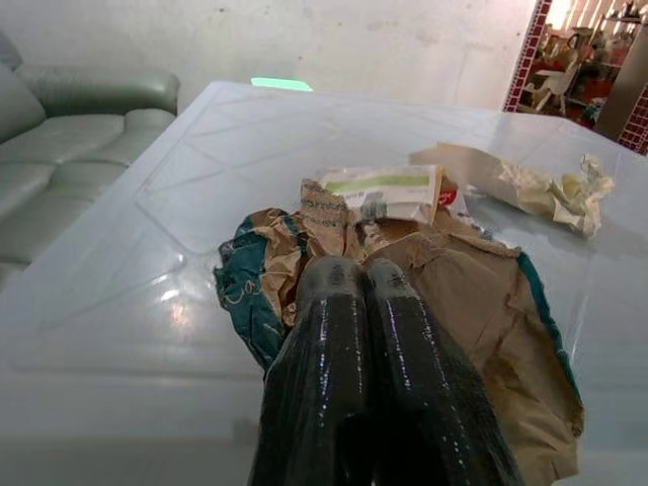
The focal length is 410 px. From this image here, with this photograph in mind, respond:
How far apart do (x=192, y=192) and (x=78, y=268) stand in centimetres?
13.4

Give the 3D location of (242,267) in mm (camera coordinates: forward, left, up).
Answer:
(133, 27, -8)

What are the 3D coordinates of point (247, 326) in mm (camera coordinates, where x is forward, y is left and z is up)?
(114, 22, -23)

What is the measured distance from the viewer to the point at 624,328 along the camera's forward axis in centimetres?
25.3

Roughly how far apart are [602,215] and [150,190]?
437 millimetres

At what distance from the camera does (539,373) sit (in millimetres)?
104

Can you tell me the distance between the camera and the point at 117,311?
0.22m

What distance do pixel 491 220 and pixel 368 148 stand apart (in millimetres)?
228

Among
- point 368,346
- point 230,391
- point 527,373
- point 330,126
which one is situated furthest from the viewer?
point 330,126

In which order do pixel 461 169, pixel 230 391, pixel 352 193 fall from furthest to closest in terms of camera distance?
1. pixel 461 169
2. pixel 352 193
3. pixel 230 391

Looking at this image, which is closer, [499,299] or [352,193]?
[499,299]

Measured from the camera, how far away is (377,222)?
0.998 ft

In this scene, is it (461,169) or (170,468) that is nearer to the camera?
(170,468)

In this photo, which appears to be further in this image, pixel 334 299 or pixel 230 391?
pixel 230 391

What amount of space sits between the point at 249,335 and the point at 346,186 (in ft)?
0.81

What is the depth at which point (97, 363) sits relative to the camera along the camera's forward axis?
0.18m

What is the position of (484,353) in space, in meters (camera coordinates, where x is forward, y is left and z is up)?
(0.109, -0.042, -0.029)

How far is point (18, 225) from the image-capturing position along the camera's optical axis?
0.85 meters

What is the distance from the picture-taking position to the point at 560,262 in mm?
314

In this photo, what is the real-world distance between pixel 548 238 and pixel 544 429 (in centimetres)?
29.3

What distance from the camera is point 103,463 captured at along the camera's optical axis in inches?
5.83

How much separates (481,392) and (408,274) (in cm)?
5.7

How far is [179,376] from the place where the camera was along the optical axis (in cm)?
18.3
